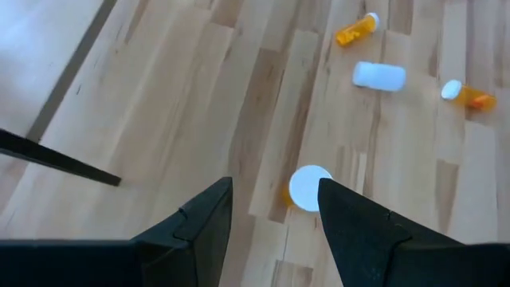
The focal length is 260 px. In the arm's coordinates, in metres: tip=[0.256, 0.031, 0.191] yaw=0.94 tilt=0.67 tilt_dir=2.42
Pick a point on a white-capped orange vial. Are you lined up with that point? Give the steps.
White-capped orange vial: at (307, 189)
Going straight down, the gripper lands at: (254, 216)
Offset right in the picture ~ 0.048 m
Offset up in the picture ~ 0.023 m
Picture right, in the arm's axes = (cos(yaw), sin(yaw)) = (cos(0.94), sin(0.94)) = (0.590, 0.808)
Picture up, in the arm's axes = (-sin(yaw), cos(yaw)) = (-0.808, 0.590)
Move = offset right * picture right + offset up * picture up = 0.048 * (0.590, 0.808) + 0.023 * (-0.808, 0.590) = (0.010, 0.052) m
Goal = tip + move = (0.256, 0.031) + (0.010, 0.052) = (0.266, 0.083) m
Length of the move = sqrt(0.010**2 + 0.052**2) = 0.053 m
Lined up (within 0.02 m)? 0.053 >= 0.02, so no
